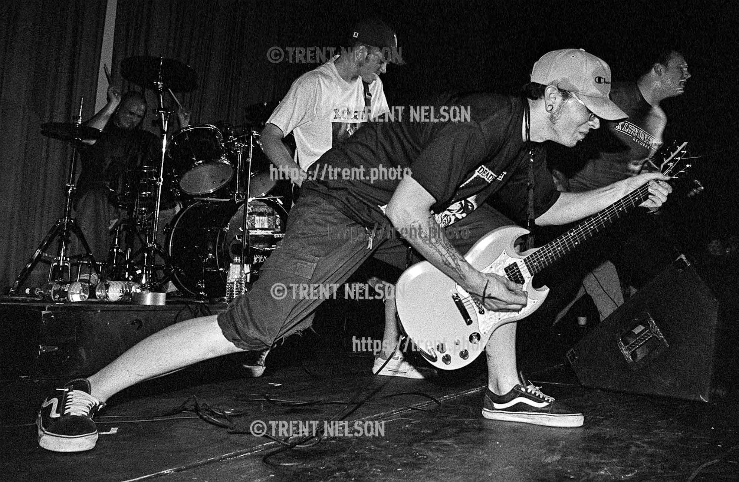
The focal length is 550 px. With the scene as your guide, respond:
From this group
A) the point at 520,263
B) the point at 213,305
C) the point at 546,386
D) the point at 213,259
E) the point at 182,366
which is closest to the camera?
the point at 182,366

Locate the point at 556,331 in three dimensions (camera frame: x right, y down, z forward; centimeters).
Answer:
(204, 99, 601)

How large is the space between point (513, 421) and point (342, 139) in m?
2.13

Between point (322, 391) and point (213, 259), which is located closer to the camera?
point (322, 391)

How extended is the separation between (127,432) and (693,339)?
261cm

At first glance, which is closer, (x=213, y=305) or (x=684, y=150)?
(x=684, y=150)

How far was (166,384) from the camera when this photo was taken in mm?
3037

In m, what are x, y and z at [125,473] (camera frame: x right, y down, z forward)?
(-0.72, 0.69, 1.63)

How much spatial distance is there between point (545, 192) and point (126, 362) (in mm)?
1958

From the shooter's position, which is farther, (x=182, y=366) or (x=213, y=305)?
(x=213, y=305)

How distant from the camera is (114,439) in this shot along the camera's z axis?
1963 millimetres

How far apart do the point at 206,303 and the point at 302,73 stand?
5019 millimetres

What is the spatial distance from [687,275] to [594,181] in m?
1.29

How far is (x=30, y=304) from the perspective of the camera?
3.24m

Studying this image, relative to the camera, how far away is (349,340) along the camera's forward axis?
5445 mm

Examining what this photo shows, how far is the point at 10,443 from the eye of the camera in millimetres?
1918

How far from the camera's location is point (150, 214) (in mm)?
5785

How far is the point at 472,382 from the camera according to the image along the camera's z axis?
331 centimetres

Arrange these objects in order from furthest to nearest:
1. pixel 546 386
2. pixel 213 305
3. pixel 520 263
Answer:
pixel 213 305
pixel 546 386
pixel 520 263

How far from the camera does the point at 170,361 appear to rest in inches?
79.0

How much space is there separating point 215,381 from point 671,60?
373cm

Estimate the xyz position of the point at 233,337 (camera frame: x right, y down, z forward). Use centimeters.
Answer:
(-49, 35, 198)

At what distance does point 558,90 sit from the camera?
2.24m
